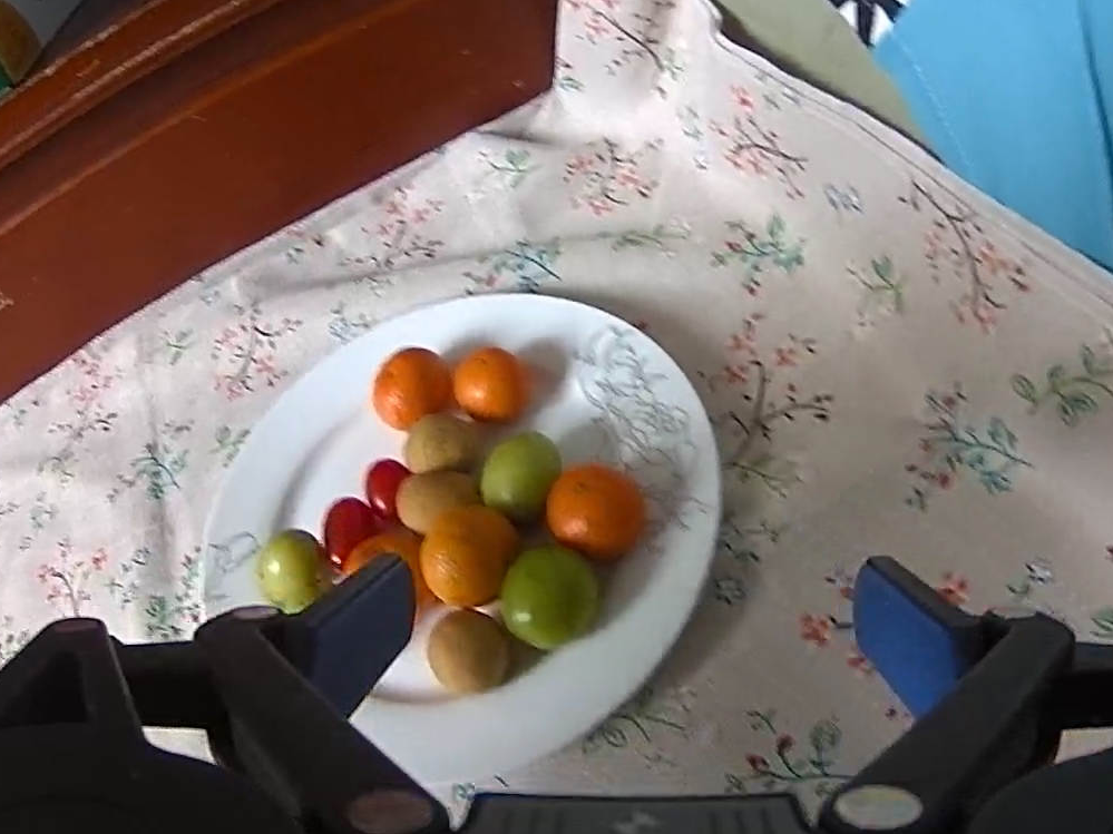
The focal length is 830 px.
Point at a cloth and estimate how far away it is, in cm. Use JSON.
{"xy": [919, 381], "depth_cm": 28.1}
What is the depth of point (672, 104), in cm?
39.4
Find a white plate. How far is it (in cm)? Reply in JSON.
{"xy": [609, 395], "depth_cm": 31.0}
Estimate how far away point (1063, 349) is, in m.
0.222
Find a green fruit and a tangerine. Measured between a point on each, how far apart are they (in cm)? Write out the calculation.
Green fruit: at (547, 587), depth ≈ 24.3 cm
Tangerine: at (597, 511), depth ≈ 25.9 cm
Difference across the image ≈ 2.5 cm
Depth difference = 25.9 - 24.3 = 1.6 cm
Distance = √(difference across the image² + depth difference²) = √(2.5² + 1.6²) = 3.0 cm
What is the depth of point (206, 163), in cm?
37.3
